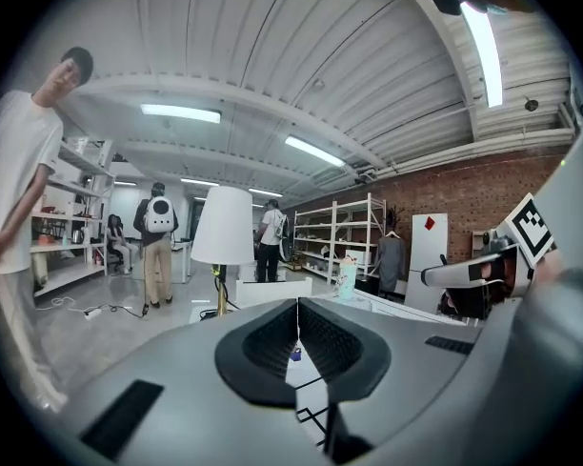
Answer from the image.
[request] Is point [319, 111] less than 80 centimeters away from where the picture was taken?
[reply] No.
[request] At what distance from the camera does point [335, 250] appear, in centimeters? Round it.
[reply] 380 centimeters.
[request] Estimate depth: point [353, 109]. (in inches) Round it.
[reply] 60 inches.
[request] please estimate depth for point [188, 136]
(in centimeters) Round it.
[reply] 225 centimeters.
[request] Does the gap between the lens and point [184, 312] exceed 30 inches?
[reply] Yes.
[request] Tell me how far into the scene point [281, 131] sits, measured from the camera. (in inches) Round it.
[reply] 89 inches.
